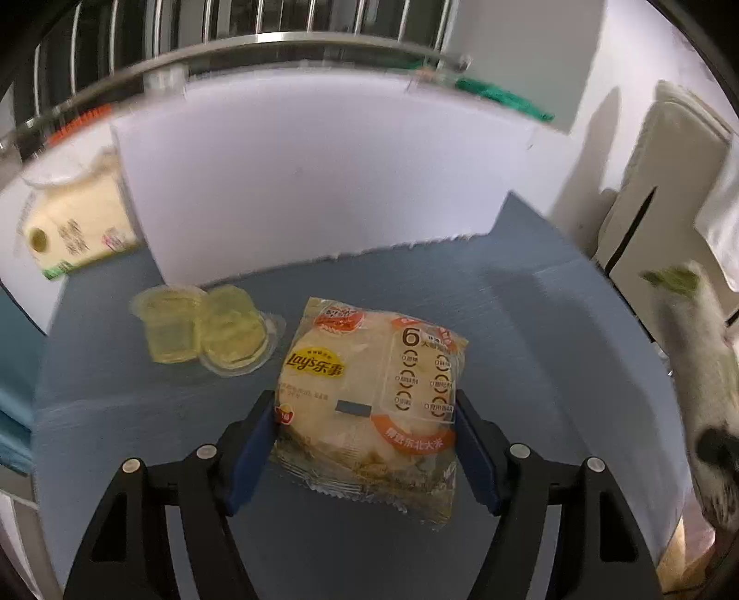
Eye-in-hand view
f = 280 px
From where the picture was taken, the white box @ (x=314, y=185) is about 0.149 metres away.
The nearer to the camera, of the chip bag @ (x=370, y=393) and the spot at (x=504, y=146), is the chip bag @ (x=370, y=393).
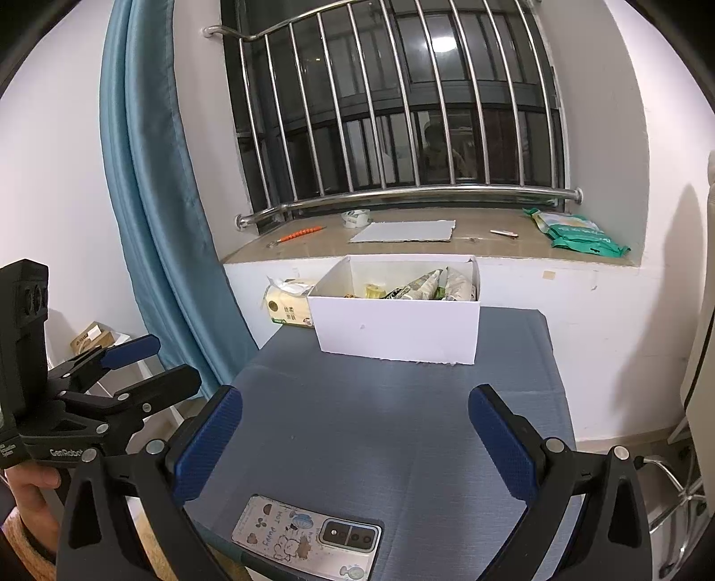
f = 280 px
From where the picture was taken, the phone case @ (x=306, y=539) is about 0.212 metres away.
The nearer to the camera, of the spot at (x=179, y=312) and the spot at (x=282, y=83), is the spot at (x=179, y=312).
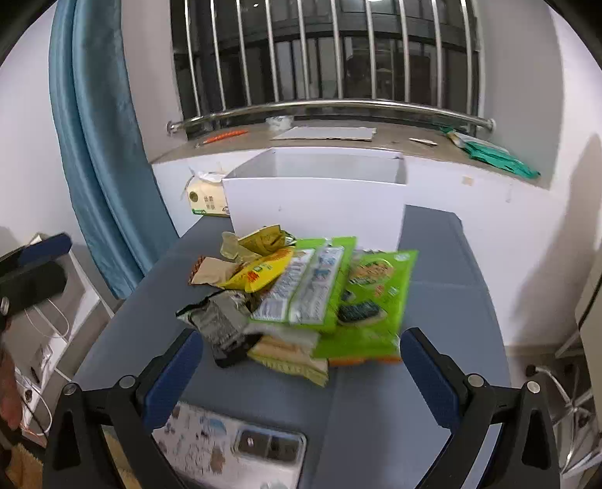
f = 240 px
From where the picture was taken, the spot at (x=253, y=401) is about 0.197 metres away.
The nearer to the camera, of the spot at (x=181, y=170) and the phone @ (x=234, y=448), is the phone @ (x=234, y=448).
